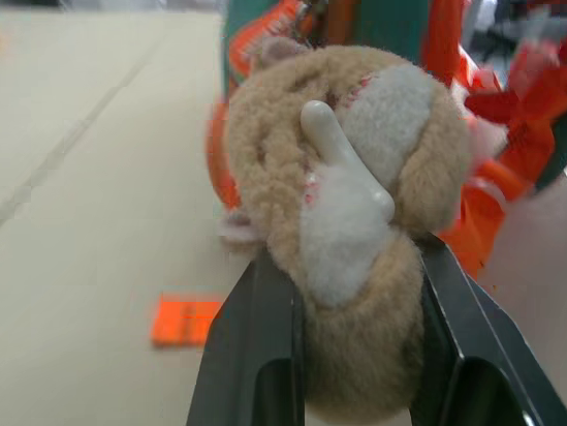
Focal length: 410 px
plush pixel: (x=348, y=181)
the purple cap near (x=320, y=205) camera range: not in this picture
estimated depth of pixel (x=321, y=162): 7.7 cm
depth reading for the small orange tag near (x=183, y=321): 20.9 cm
